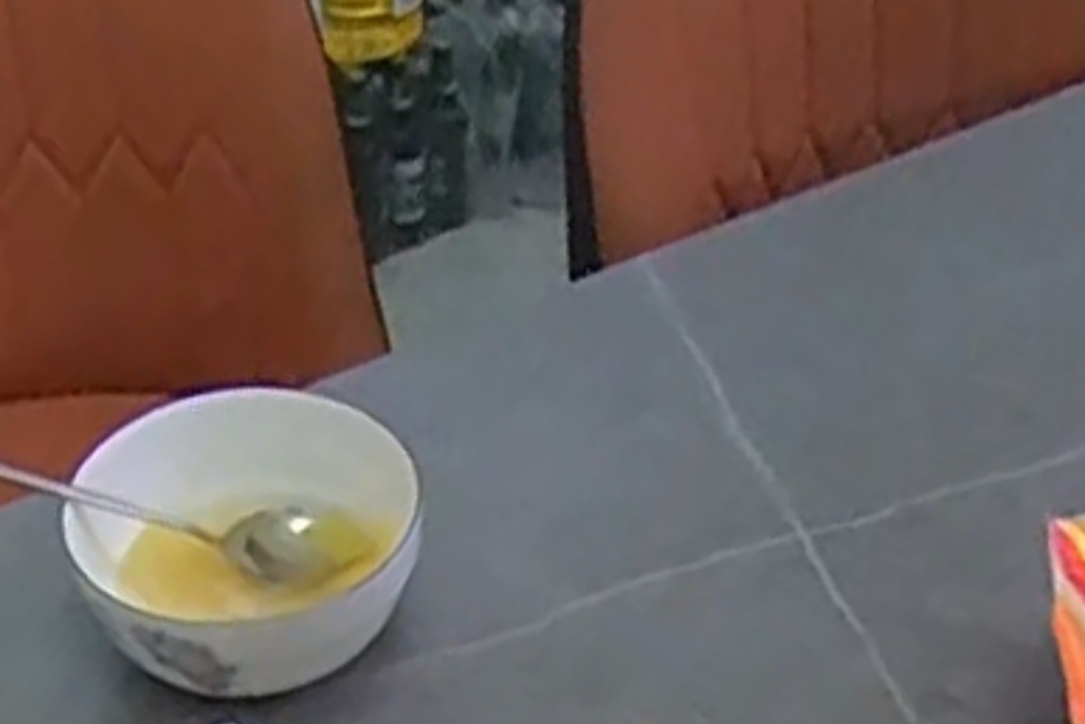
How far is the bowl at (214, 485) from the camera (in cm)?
60.8
